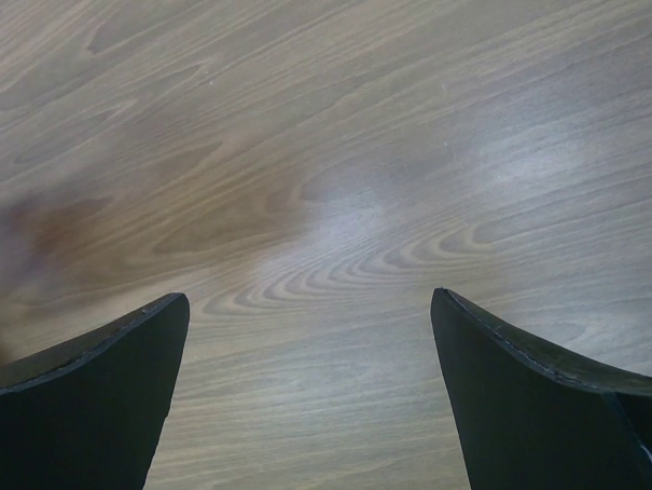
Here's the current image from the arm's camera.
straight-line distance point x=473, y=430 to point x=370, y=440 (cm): 24.4
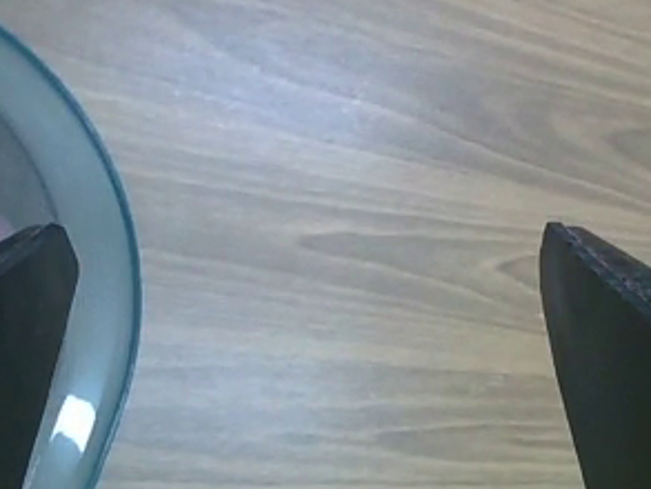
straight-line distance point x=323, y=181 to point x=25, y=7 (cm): 11.8
